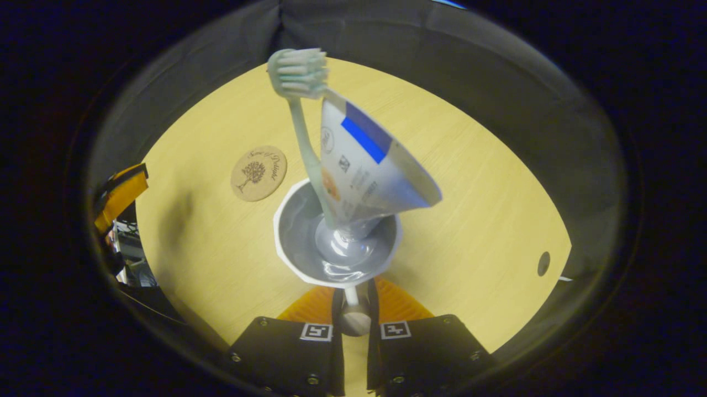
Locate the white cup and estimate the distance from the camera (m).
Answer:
(337, 245), 0.158 m

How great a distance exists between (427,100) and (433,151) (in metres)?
0.169

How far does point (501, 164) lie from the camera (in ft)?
0.804

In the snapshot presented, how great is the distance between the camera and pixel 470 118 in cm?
28.3

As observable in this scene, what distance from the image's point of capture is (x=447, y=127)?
0.268 metres

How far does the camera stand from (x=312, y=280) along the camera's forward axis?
94mm

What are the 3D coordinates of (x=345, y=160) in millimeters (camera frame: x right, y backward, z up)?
(-3, -58, 16)

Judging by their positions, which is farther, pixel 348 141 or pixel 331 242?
pixel 331 242

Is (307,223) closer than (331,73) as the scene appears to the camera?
Yes

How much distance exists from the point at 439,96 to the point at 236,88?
570mm

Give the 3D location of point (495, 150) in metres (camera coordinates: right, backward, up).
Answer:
(0.279, -0.256, 0.119)

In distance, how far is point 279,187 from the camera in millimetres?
221

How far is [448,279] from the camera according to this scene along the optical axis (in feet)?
0.601

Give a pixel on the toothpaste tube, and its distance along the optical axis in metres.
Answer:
(367,165), 0.052 metres

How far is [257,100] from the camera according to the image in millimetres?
293

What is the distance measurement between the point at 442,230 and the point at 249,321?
300mm

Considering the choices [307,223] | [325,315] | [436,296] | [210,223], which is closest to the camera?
[325,315]

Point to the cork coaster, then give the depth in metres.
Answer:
(258, 172), 0.226 metres

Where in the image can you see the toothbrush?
[301,118]

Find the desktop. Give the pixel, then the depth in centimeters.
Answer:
[469, 220], 21.0 centimeters

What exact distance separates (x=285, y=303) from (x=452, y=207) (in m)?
0.259

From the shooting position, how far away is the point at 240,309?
0.164 meters
